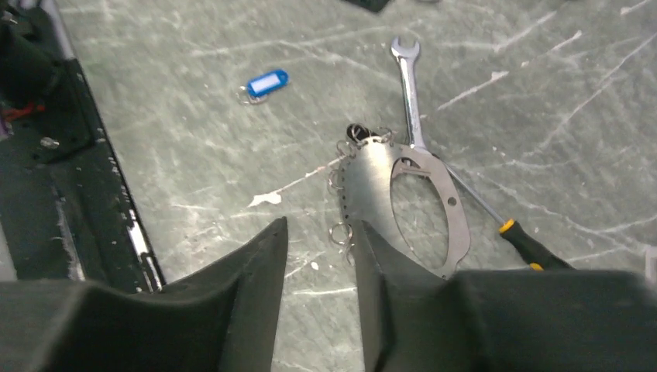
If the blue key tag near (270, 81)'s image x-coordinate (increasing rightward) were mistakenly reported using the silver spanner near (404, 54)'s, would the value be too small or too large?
Too large

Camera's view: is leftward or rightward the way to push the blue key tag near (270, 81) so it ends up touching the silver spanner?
Rightward

